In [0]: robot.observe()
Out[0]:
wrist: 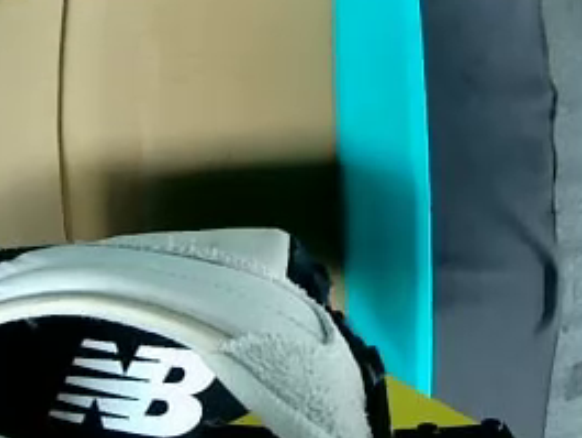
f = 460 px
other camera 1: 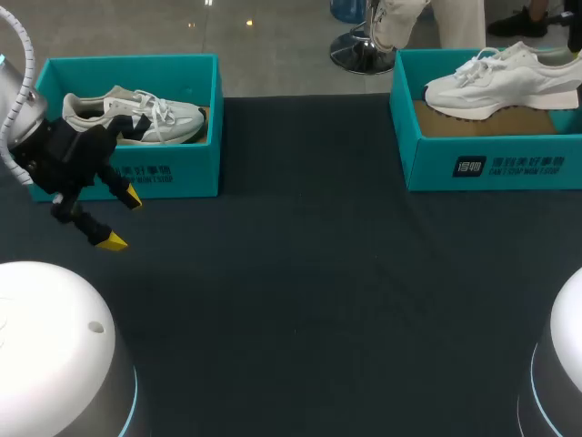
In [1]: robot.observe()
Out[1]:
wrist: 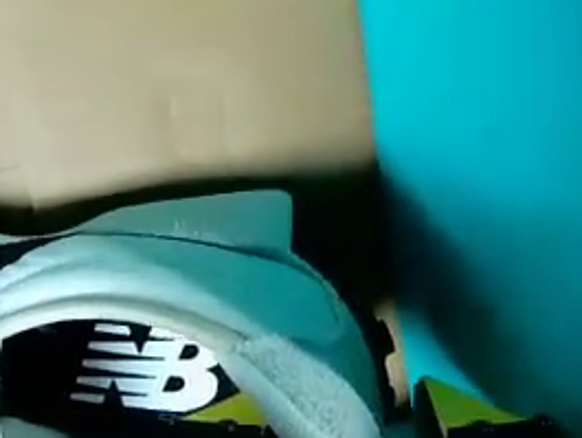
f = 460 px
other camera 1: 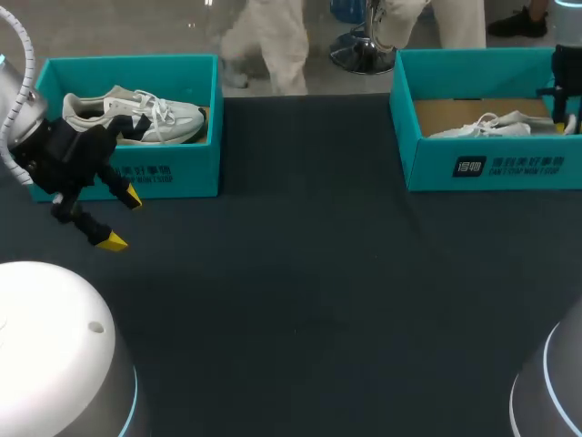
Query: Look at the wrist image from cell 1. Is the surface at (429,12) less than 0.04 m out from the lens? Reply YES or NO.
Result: NO
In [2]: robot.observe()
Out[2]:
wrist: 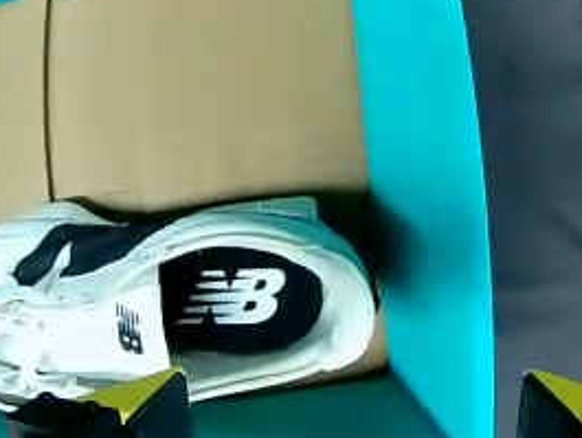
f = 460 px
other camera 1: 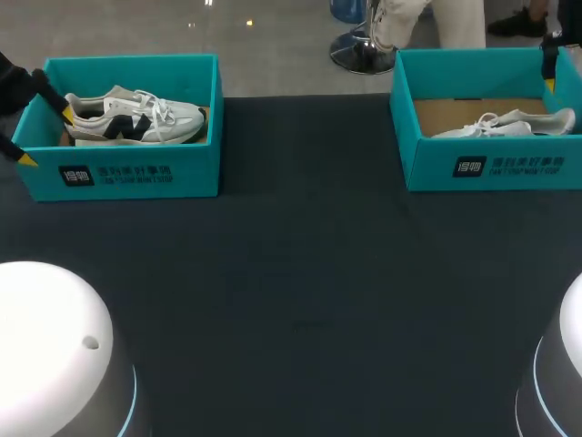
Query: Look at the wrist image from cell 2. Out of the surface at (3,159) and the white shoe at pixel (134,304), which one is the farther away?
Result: the surface at (3,159)
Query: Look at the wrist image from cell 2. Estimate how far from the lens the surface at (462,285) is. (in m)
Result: around 0.175 m
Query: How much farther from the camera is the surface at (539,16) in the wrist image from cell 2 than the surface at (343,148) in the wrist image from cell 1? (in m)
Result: 0.124 m
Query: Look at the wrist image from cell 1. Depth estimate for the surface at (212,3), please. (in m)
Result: around 0.162 m
